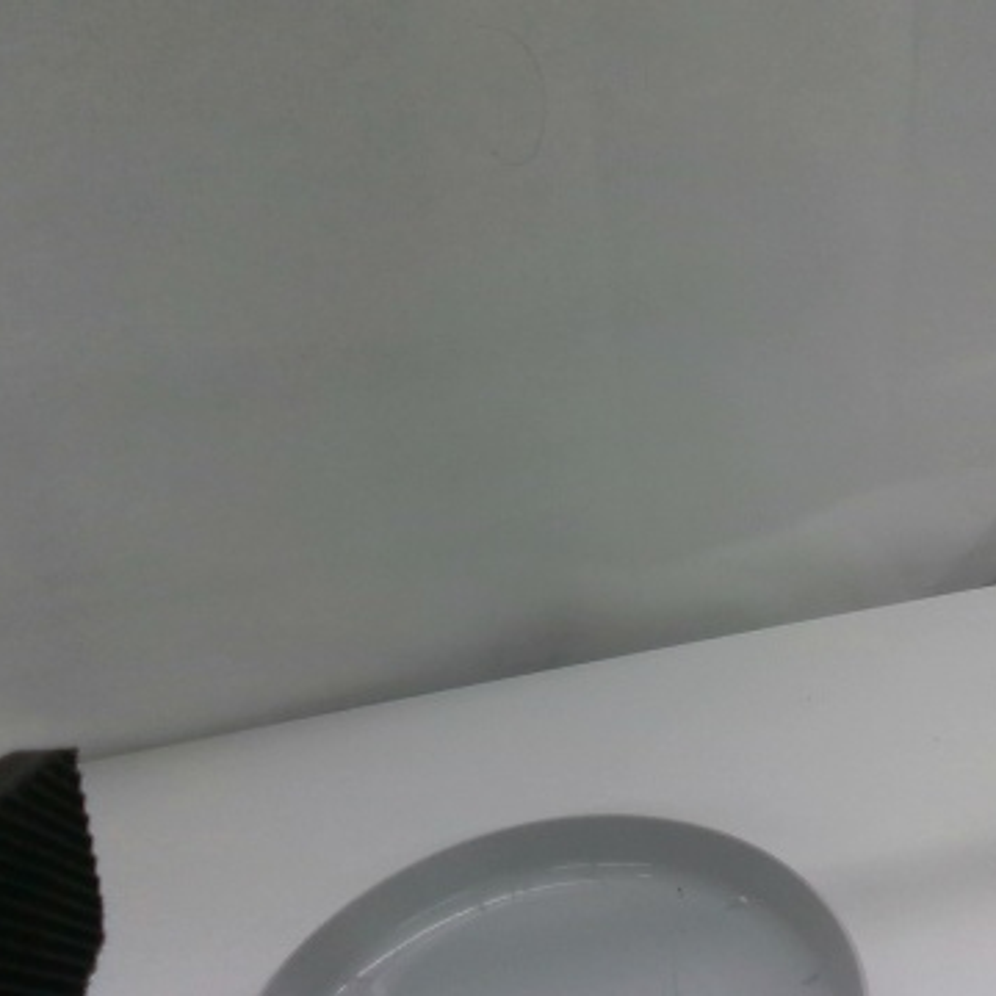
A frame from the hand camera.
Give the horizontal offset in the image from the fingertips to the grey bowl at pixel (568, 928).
0.007 m left

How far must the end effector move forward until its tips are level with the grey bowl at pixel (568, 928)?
0.242 m

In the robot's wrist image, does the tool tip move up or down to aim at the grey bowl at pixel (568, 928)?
Down

